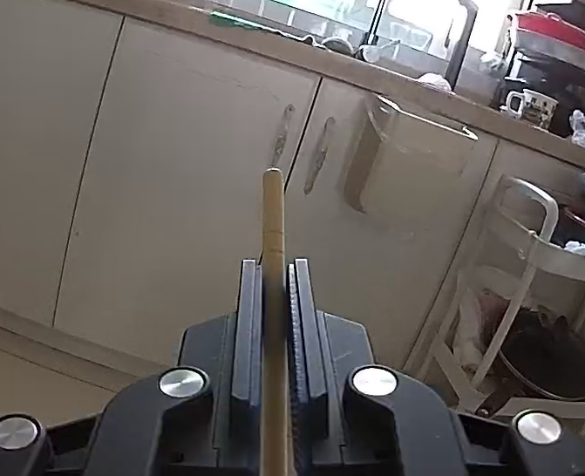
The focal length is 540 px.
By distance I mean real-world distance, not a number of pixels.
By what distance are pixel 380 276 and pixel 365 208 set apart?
0.21m

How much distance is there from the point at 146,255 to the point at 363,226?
0.42 meters

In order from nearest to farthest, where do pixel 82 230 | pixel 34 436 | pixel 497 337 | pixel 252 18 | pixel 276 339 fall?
pixel 34 436, pixel 276 339, pixel 497 337, pixel 82 230, pixel 252 18

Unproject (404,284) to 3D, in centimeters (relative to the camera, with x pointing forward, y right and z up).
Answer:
(106.5, 22.5, -9.7)

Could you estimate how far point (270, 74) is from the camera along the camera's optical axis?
91.1 cm

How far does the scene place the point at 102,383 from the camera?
1090 millimetres

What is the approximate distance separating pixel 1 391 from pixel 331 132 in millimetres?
825

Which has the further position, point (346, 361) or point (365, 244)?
point (365, 244)

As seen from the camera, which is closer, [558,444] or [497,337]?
[558,444]

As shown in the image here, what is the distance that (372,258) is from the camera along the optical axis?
1.04 metres

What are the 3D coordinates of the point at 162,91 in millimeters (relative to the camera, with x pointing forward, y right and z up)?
(911, -232, 256)

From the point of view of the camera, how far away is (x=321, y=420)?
0.08 m

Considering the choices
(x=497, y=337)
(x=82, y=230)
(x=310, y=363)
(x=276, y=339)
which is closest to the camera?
(x=310, y=363)

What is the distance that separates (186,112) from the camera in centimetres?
92.6

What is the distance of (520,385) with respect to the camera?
0.90 meters

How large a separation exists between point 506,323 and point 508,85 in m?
0.73

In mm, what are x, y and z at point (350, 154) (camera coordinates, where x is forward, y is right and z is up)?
(965, 107, 150)

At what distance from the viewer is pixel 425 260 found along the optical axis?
1050 millimetres

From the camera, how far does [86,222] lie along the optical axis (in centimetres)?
99.0

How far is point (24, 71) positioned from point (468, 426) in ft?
3.31

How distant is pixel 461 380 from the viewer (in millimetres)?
913

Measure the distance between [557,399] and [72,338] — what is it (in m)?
0.99

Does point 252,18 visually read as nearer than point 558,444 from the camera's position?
No
